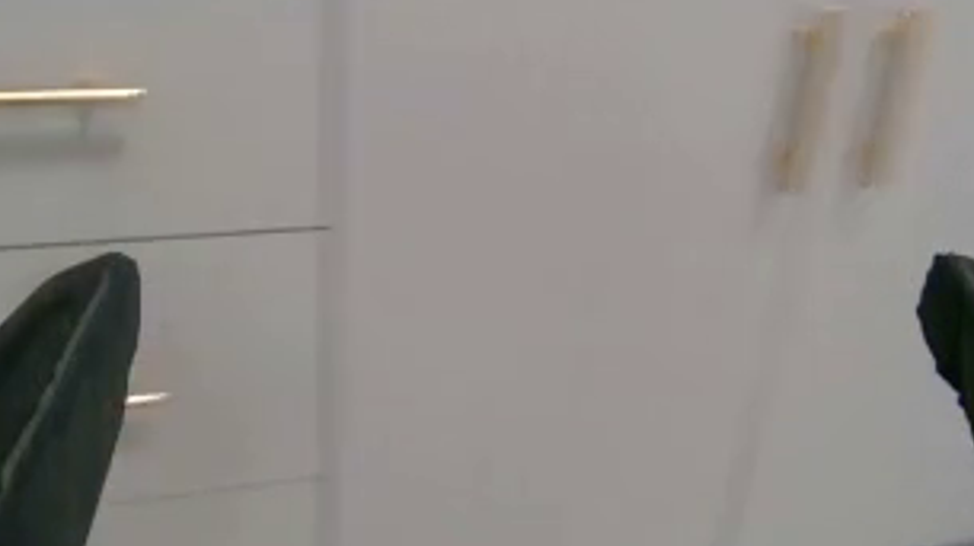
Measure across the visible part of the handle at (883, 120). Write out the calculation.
Actual size ≈ 15.1 cm
Edges: (866, 187), (912, 11)
Apparent size = √((912 − 866)² + (187 − 11)²) = 182 px
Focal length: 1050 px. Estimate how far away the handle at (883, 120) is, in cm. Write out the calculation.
Depth = focal length × actual size ÷ apparent size = 1050 × 15.1 ÷ 182 = 87.1 cm
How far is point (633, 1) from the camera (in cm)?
74.0
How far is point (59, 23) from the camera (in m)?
0.62
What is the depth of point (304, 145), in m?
0.71
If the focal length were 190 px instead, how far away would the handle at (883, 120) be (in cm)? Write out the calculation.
Depth = focal length × actual size ÷ apparent size = 190 × 15.1 ÷ 182 = 15.8 cm
